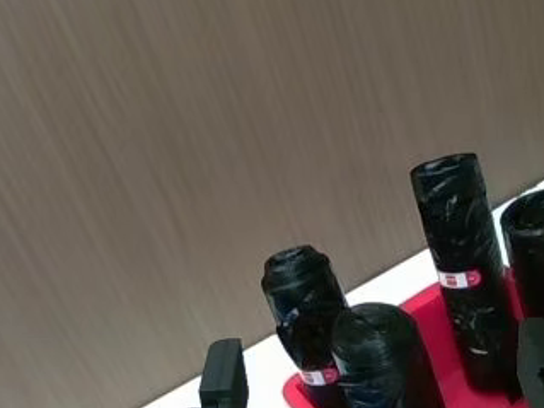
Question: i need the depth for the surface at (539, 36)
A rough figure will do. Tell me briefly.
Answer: Around 65 cm.

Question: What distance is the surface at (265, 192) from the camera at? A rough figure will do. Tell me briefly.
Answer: Maybe 59 cm.

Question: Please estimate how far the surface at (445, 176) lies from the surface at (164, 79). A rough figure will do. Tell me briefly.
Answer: Somewhere around 24 cm.

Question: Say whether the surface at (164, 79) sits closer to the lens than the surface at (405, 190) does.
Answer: yes

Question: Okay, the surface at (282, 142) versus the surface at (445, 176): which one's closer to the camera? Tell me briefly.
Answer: Going with the surface at (445, 176).

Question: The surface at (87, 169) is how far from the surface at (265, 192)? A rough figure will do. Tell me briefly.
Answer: About 15 cm, straight-line.

